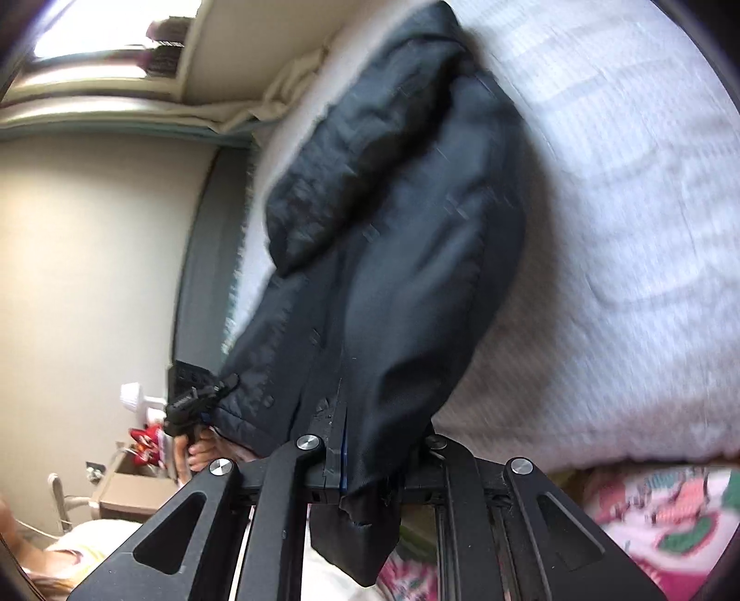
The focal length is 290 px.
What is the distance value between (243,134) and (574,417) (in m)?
1.52

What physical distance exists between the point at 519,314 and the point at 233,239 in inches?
47.38

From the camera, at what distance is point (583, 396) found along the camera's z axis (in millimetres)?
110

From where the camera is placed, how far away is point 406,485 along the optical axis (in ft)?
0.22

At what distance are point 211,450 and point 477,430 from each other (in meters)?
0.36

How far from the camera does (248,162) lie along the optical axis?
1.18 metres

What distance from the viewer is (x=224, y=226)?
109.1 centimetres

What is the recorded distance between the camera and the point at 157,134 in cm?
85.5

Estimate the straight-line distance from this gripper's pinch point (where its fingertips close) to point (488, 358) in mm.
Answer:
84

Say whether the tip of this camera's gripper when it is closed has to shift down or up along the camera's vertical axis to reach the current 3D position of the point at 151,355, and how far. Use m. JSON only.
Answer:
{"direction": "down", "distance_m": 0.117}

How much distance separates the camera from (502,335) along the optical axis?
0.521 ft

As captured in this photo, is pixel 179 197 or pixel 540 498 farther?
pixel 179 197

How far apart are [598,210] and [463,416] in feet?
0.50

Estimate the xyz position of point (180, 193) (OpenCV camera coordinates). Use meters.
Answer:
(-0.839, -0.554, 1.003)

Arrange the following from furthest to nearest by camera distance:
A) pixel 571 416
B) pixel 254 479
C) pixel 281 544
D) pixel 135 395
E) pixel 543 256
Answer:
pixel 135 395 → pixel 543 256 → pixel 571 416 → pixel 254 479 → pixel 281 544

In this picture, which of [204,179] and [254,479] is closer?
[254,479]

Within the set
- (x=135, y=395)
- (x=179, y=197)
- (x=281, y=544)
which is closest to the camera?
(x=281, y=544)

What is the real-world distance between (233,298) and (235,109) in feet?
2.63

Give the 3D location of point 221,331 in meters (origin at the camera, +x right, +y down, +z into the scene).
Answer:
(-0.573, 0.059, 1.030)

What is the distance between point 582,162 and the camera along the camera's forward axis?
11.2 centimetres

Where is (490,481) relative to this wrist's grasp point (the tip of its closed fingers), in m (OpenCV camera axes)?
(0.033, 0.008, -0.067)

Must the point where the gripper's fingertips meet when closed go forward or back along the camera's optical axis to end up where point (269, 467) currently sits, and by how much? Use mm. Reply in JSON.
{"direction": "back", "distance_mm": 61}

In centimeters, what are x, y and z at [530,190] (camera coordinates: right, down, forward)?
(10.5, -8.0, 14.7)

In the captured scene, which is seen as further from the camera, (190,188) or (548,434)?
(190,188)

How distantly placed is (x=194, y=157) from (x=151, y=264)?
57.2cm

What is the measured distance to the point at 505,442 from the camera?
0.472 ft

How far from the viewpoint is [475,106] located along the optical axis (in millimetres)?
138
